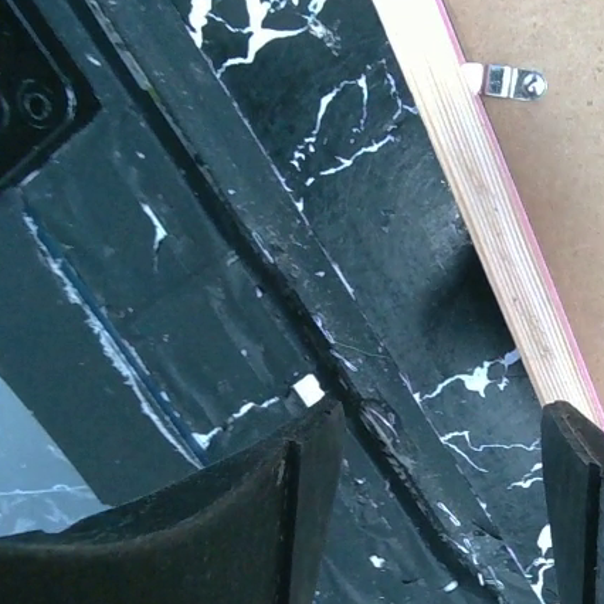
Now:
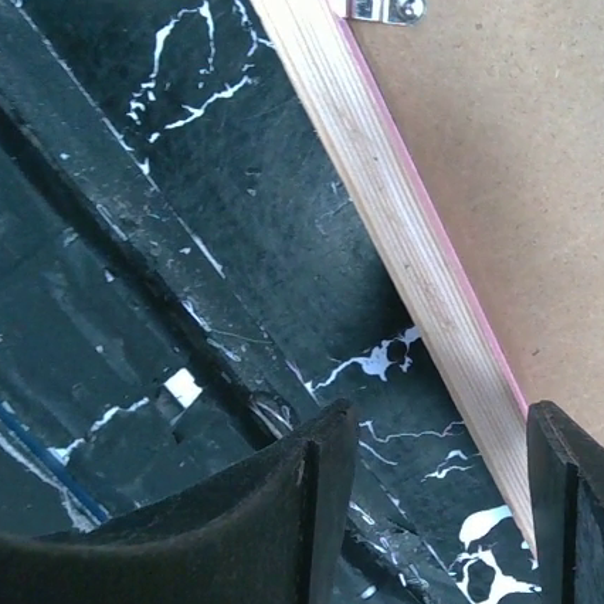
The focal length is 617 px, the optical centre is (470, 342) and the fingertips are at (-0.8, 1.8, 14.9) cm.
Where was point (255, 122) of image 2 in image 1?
[394, 172]
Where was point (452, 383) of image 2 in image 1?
[544, 402]
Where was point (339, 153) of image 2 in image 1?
[466, 203]
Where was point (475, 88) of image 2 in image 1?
[583, 153]
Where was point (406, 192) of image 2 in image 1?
[519, 237]
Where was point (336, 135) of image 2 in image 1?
[465, 189]
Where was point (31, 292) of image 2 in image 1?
[196, 302]
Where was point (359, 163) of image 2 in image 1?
[482, 212]
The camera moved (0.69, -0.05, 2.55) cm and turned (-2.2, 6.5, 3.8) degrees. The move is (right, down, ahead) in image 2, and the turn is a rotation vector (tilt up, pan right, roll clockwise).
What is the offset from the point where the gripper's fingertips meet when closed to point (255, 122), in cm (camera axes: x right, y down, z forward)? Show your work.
In image 1: (394, 172)
Lens distortion: small
Without the rotation = (394, 172) rotated by (2.2, -6.5, -3.8) degrees = (308, 150)
Shift in x = 308 - 255 = 53 px
Pixels from centre = 308 - 470 = -162 px
Depth = (focal length * move right - pixels from centre * move ahead) / shift = (617 * 0.69 - (-162) * 2.55) / 53 = (425.73 - (-413.1)) / 53 = 838.83 / 53 = 15.8 cm
Right of the camera = (x - centre x) * depth / focal length = (255 - 470) * 15.8 / 617 = -5.5 cm
Down from the camera = (y - centre y) * depth / focal length = (122 - 342) * 15.8 / 617 = -5.6 cm
From the fingertips = (right, down, depth) - fingertips = (-5.5, -5.6, 15.8) - (-0.8, 1.8, 14.9) = (-4.7, -7.4, 0.9) cm
Between the fingers? no
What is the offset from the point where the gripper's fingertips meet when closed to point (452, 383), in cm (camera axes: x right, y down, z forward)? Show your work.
In image 1: (544, 402)
Lens distortion: small
Without the rotation = (544, 402) rotated by (2.2, -6.5, -3.8) degrees = (477, 375)
Shift in x = 477 - 452 = 25 px
Pixels from centre = 477 - 470 = 7 px
Depth = (focal length * move right - pixels from centre * move ahead) / shift = (617 * 0.69 - 7 * 2.55) / 25 = (425.73 - 17.85) / 25 = 407.88 / 25 = 16.3 cm
Right of the camera = (x - centre x) * depth / focal length = (452 - 470) * 16.3 / 617 = -0.5 cm
Down from the camera = (y - centre y) * depth / focal length = (383 - 342) * 16.3 / 617 = 1.1 cm
From the fingertips = (right, down, depth) - fingertips = (-0.5, 1.1, 16.3) - (-0.8, 1.8, 14.9) = (0.3, -0.7, 1.4) cm
Between the fingers? maybe
